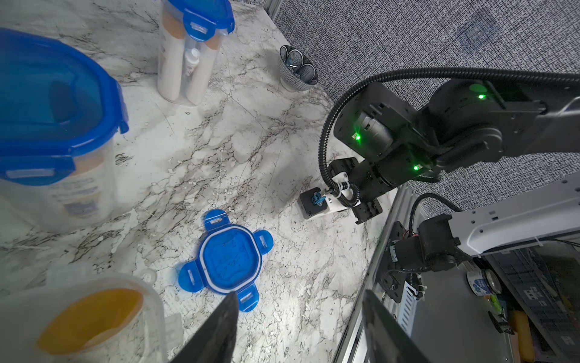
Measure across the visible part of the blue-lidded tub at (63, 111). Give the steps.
True size ≈ 15.4 cm
Edge pixels: (64, 44), (64, 232)
Apparent size = 232 - 44 = 188 px
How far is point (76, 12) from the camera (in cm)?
28.6
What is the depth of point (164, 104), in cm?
30.4
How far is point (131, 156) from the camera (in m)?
0.250
